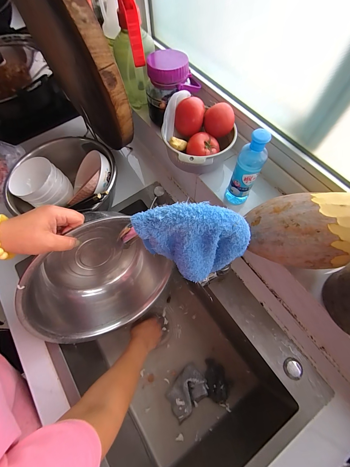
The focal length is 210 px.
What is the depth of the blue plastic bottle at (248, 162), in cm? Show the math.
Endpoints: (266, 129), (229, 203)
Real span ≈ 15.8 cm
Span in the image = √((266 - 229)² + (203 - 129)²) = 83 px
Depth = focal length × real span / span in the image = 210 × 15.8 / 83 = 40.0 cm
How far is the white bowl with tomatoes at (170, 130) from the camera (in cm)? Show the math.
Endpoints: (164, 112), (228, 155)
Real span ≈ 17.5 cm
Span in the image = √((228 - 164)² + (155 - 112)²) = 77 px
Depth = focal length × real span / span in the image = 210 × 17.5 / 77 = 47.7 cm
